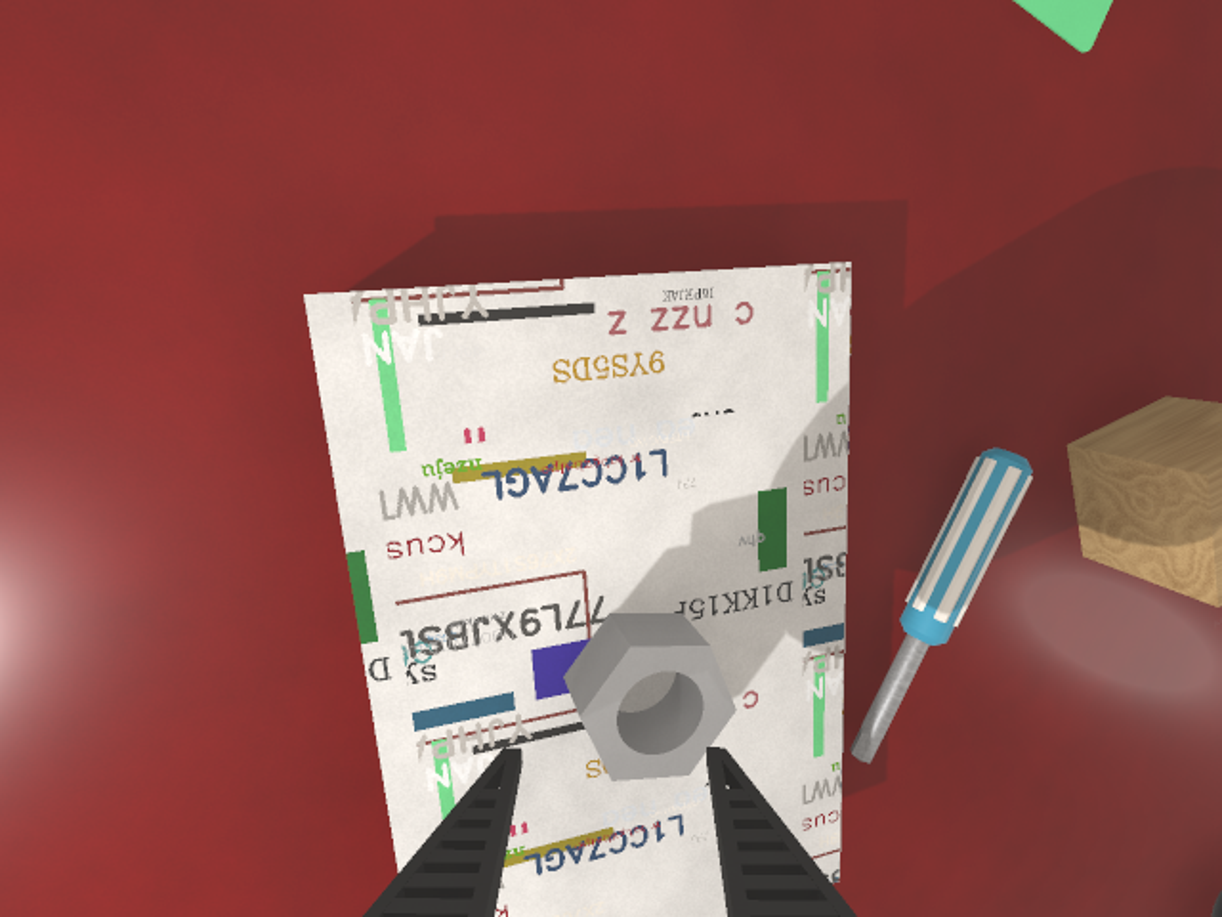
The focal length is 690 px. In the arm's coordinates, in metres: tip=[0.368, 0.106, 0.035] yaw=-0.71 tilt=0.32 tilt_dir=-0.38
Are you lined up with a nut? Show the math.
Nut: pixel (665, 723)
Going straight down, the gripper lands at: (601, 726)
Offset right in the picture ≈ 0.021 m
Offset up in the picture ≈ -0.011 m
Picture right, in the arm's axes = (cos(yaw), sin(yaw)) = (cos(-0.71), sin(-0.71)) = (0.758, -0.652)
Picture up, in the arm's axes = (-sin(yaw), cos(yaw)) = (0.652, 0.758)
Move = offset right × picture right + offset up × picture up = 0.021 × (0.758, -0.652) + (-0.011) × (0.652, 0.758) = (0.009, -0.022) m
Goal = tip + move = (0.368, 0.106) + (0.009, -0.022) = (0.377, 0.084) m
Distance to move = √(0.009² + (-0.022)²) = 0.024 m
Lined up (within 0.02 m)? 0.024 ≥ 0.02, so no
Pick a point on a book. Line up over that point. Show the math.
Book: pixel (577, 516)
Going straight down, the gripper lands at: (601, 726)
Offset right in the picture ≈ 0.000 m
Offset up in the picture ≈ 0.050 m
Picture right, in the arm's axes = (cos(yaw), sin(yaw)) = (cos(-0.71), sin(-0.71)) = (0.758, -0.652)
Picture up, in the arm's axes = (-sin(yaw), cos(yaw)) = (0.652, 0.758)
Move = offset right × picture right + offset up × picture up = 0.000 × (0.758, -0.652) + 0.050 × (0.652, 0.758) = (0.033, 0.038) m
Goal = tip + move = (0.368, 0.106) + (0.033, 0.038) = (0.401, 0.144) m
Distance to move = √(0.033² + 0.038²) = 0.050 m
Lined up before the move (within 0.02 m)? 0.050 ≥ 0.02, so no
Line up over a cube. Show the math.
Cube: pixel (1156, 495)
Going straight down, the gripper lands at: (601, 726)
Offset right in the picture ≈ 0.207 m
Offset up in the picture ≈ 0.035 m
Picture right, in the arm's axes = (cos(yaw), sin(yaw)) = (cos(-0.71), sin(-0.71)) = (0.758, -0.652)
Picture up, in the arm's axes = (-sin(yaw), cos(yaw)) = (0.652, 0.758)
Move = offset right × picture right + offset up × picture up = 0.207 × (0.758, -0.652) + 0.035 × (0.652, 0.758) = (0.180, -0.108) m
Goal = tip + move = (0.368, 0.106) + (0.180, -0.108) = (0.548, -0.002) m
Distance to move = √(0.180² + (-0.108)²) = 0.210 m
Lined up before the move (within 0.02 m)? 0.210 ≥ 0.02, so no
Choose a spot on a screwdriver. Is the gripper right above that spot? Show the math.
Screwdriver: pixel (949, 577)
Going straight down, the gripper lands at: (601, 726)
Offset right in the picture ≈ 0.139 m
Offset up in the picture ≈ 0.007 m
Picture right, in the arm's axes = (cos(yaw), sin(yaw)) = (cos(-0.71), sin(-0.71)) = (0.758, -0.652)
Picture up, in the arm's axes = (-sin(yaw), cos(yaw)) = (0.652, 0.758)
Move = offset right × picture right + offset up × picture up = 0.139 × (0.758, -0.652) + 0.007 × (0.652, 0.758) = (0.110, -0.085) m
Goal = tip + move = (0.368, 0.106) + (0.110, -0.085) = (0.478, 0.021) m
Distance to move = √(0.110² + (-0.085)²) = 0.139 m
Lined up (within 0.02 m)? 0.139 ≥ 0.02, so no
